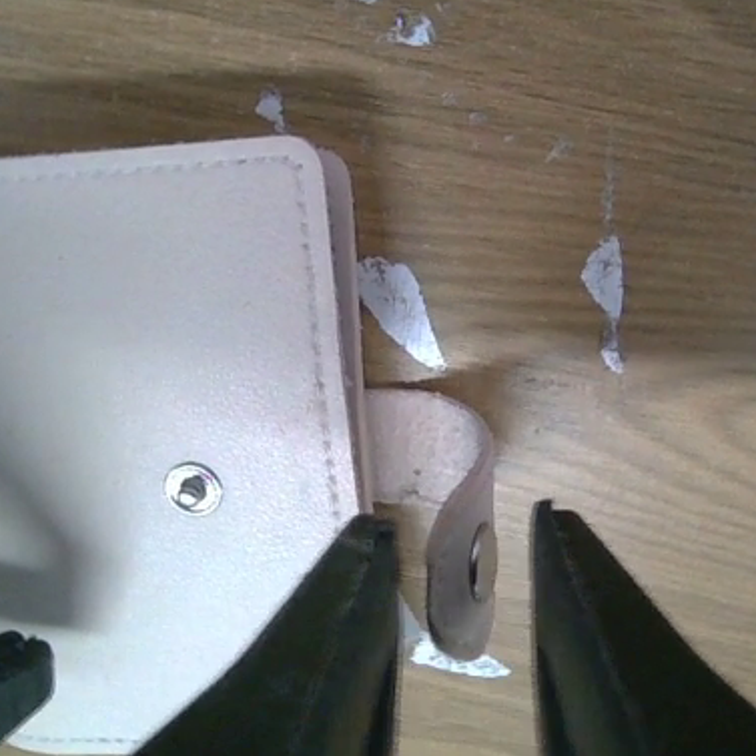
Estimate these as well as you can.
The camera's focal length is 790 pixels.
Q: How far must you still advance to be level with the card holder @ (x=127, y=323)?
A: 29 millimetres
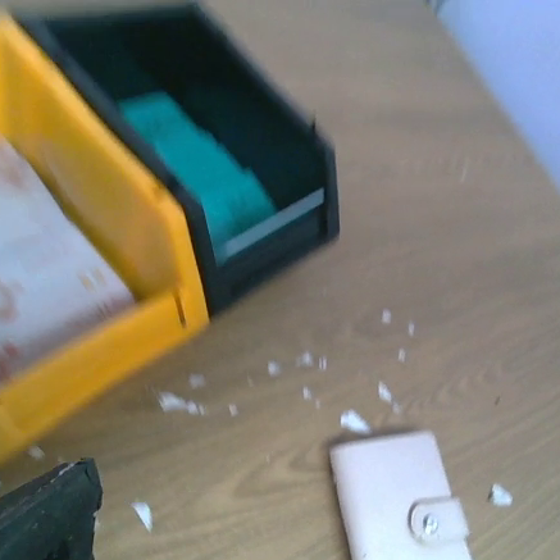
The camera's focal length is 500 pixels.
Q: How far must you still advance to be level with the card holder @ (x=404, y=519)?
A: 138 millimetres
